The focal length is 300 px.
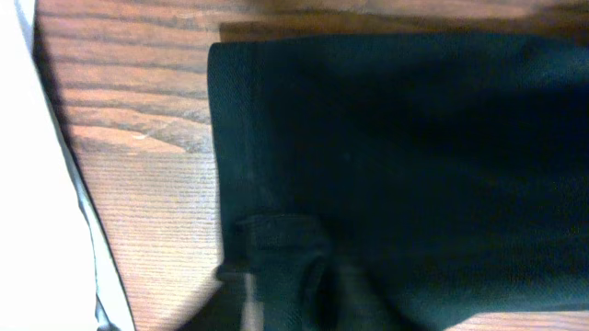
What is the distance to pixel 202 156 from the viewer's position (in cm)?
16.7

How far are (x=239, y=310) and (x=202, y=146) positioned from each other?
116mm

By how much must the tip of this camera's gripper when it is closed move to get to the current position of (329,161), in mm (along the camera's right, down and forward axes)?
(18, -36, 65)

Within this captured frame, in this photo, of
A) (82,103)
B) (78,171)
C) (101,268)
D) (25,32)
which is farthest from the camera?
(101,268)

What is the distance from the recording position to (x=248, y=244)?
0.181 metres

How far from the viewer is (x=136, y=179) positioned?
176 mm

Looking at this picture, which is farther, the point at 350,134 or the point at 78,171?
the point at 78,171

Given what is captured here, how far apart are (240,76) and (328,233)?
103 millimetres

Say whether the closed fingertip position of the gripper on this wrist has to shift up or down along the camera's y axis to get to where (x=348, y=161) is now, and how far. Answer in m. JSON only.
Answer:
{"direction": "up", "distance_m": 0.036}

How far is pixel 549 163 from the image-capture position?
153 millimetres

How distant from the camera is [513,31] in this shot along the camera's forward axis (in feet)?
0.425

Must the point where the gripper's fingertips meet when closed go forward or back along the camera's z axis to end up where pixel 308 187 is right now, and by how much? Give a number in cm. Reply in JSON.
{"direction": "forward", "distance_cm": 7.3}

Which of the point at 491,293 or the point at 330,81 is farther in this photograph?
the point at 491,293

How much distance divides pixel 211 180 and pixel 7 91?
0.098 m

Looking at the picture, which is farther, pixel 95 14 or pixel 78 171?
pixel 78 171

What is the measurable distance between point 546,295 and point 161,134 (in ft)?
0.845

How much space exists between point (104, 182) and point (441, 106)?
19.2 cm

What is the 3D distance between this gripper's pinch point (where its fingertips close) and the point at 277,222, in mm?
82

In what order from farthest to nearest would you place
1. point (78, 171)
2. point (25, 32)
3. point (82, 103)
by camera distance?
point (78, 171), point (82, 103), point (25, 32)

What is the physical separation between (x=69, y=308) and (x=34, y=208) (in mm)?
93

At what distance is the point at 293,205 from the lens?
17.4 centimetres

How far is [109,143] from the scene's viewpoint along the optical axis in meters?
0.165

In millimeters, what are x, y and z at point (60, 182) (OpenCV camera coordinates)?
(-130, 9, 163)

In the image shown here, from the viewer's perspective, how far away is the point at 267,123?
0.149 meters

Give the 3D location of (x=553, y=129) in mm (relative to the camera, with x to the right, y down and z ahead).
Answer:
(125, -18, 144)

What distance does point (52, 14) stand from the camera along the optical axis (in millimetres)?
133

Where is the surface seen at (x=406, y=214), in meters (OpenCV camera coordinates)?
(0.063, 0.028, 0.174)
